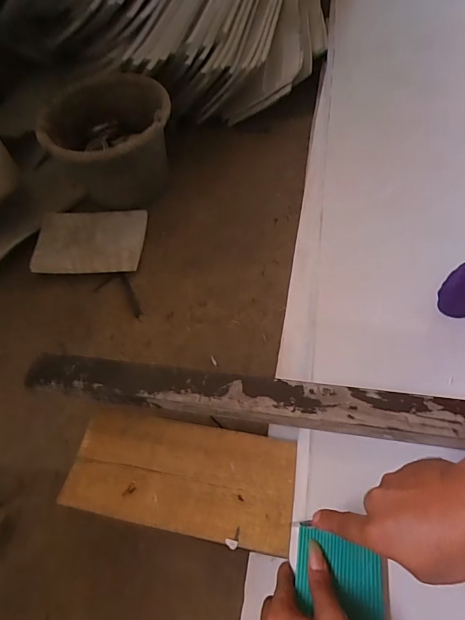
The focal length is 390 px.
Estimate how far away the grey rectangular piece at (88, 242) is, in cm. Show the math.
Endpoints: (35, 246), (144, 242)
Actual span ≈ 23.4 cm
Apparent span = √((144 - 35)² + (246 - 242)²) = 109 px
Distance = focal length · actual span / apparent span = 390 · 23.4 / 109 = 83.7 cm
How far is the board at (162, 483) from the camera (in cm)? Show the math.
Endpoints: (77, 453), (293, 503)
Actual span ≈ 27.9 cm
Apparent span = √((293 - 77)² + (503 - 453)²) = 222 px
Distance = focal length · actual span / apparent span = 390 · 27.9 / 222 = 49.0 cm
